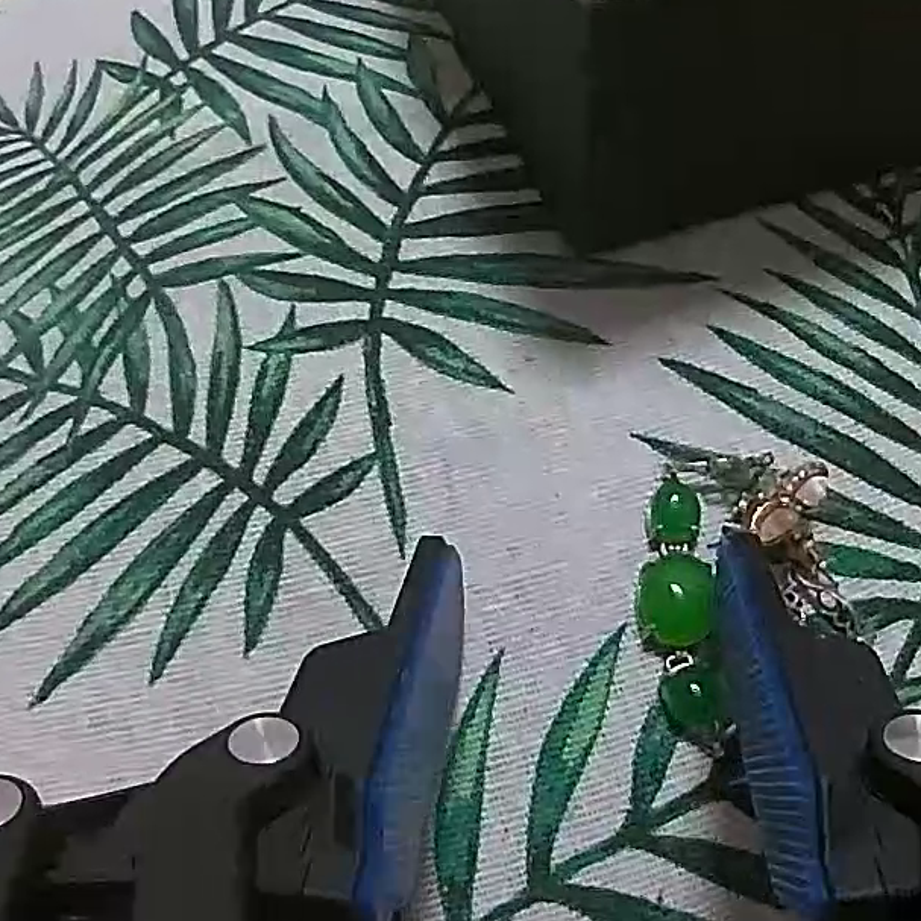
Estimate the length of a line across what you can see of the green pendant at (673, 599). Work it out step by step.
True size ≈ 1.4 cm
Edges: (671, 652), (676, 553)
Size in the image = sqrt((676 - 671)^2 + (652 - 553)^2) = 99 px
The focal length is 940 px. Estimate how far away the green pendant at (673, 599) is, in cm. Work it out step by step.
Distance from the camera = focal length * true size / size in the image = 940 * 1.4 / 99 = 13.3 cm
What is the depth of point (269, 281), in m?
0.17
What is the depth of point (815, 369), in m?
0.16
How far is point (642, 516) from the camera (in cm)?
14.0
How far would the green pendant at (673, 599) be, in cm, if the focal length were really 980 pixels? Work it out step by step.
Distance from the camera = focal length * true size / size in the image = 980 * 1.4 / 99 = 13.9 cm
